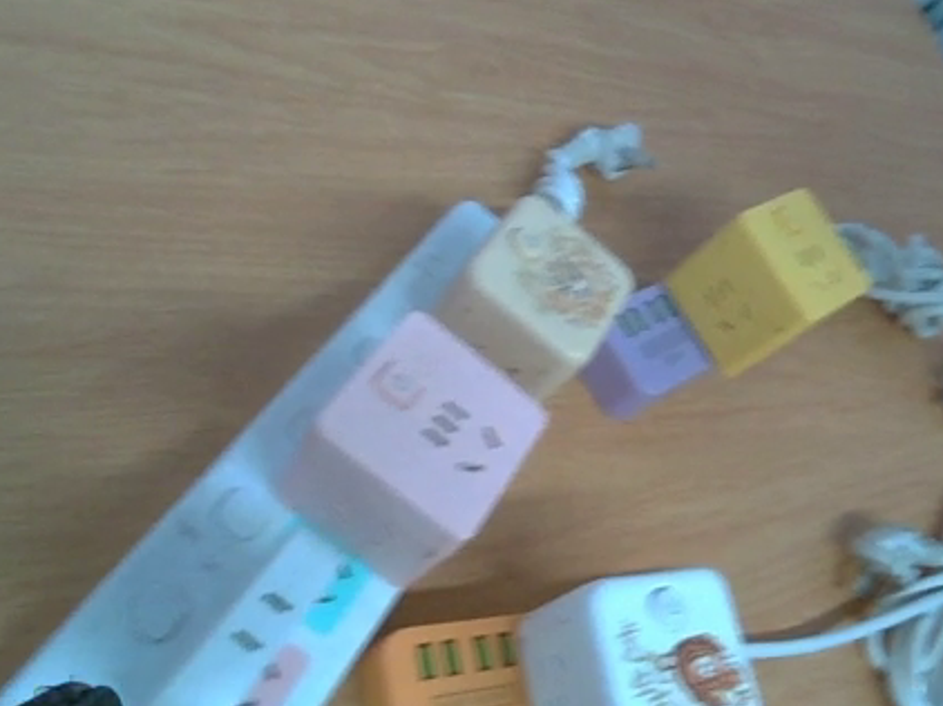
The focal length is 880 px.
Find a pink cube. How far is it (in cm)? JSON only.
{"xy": [407, 461], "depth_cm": 26.3}
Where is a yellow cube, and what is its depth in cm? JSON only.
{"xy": [780, 271], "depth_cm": 38.1}
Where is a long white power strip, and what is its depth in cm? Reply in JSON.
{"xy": [229, 557], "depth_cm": 28.6}
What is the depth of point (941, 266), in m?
0.55
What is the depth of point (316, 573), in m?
0.24
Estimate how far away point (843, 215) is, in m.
0.59
